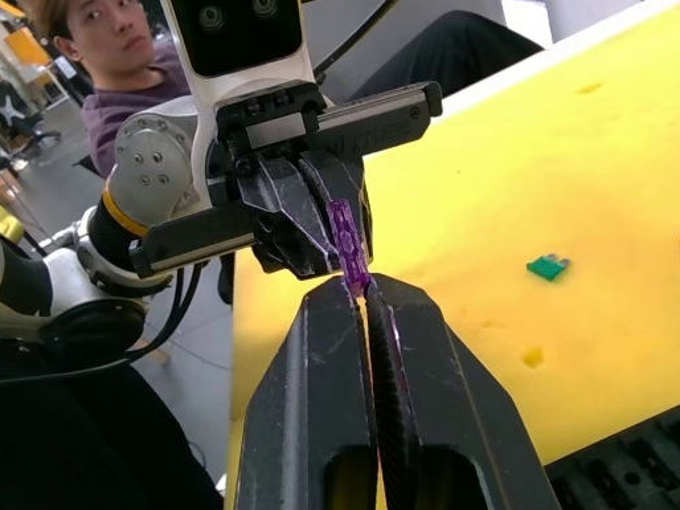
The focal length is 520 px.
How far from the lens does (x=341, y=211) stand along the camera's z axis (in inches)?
4.20

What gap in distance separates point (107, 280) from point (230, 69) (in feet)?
0.647

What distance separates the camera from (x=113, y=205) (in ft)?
0.936

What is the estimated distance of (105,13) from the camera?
0.847 meters

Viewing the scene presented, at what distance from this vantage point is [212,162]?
178 millimetres

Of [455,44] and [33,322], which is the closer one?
[33,322]

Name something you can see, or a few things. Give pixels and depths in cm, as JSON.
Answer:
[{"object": "person", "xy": [115, 15], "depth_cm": 85.1}]

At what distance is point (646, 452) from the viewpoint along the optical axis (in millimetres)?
191

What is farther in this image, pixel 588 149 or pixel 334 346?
pixel 588 149

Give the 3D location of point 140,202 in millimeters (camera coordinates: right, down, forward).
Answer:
(-109, -29, 278)

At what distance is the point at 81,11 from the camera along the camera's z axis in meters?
0.840

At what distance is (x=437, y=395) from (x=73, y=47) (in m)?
1.012

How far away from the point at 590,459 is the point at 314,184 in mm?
146

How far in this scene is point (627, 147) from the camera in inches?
14.85

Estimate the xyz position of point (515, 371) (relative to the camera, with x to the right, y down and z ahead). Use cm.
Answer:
(9.0, 6.0, 27.1)

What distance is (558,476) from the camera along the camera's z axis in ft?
0.641

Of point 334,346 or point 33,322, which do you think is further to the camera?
point 33,322

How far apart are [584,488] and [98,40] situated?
95.3 centimetres
